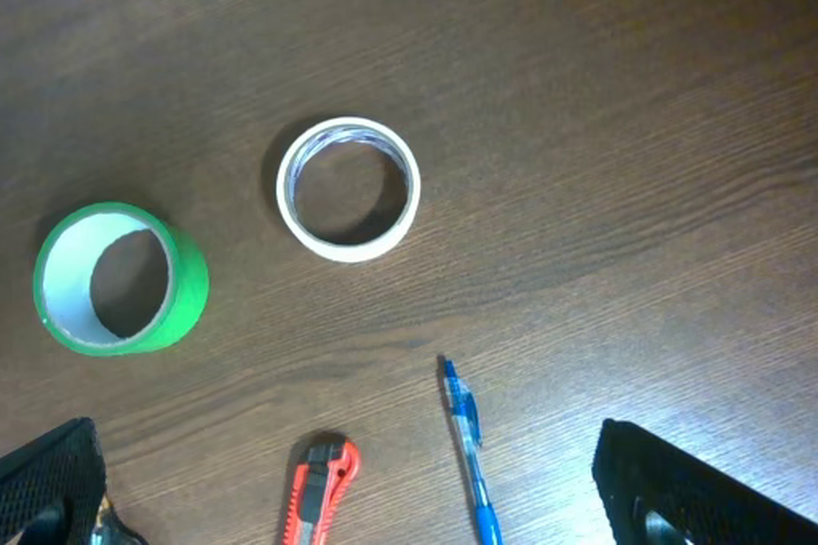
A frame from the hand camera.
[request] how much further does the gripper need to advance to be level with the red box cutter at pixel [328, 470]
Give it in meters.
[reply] 0.160
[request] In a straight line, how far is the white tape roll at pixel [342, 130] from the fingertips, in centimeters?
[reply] 27.0
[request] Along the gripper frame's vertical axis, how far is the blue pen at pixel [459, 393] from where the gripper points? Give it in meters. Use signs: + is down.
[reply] 0.140
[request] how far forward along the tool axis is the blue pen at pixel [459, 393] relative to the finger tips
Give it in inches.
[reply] 7.3
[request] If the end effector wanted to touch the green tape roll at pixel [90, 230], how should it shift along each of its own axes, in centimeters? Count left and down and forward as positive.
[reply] (16.5, 4.8, 22.6)
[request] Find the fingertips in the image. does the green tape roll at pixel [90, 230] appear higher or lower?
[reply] Higher.
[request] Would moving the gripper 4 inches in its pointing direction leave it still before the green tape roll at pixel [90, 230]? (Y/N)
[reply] Y.
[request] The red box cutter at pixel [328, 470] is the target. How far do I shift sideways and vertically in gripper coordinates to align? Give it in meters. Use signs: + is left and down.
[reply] (0.016, 0.179)
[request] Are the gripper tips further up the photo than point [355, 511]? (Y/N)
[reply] Y.
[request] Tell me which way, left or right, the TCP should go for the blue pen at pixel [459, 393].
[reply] right
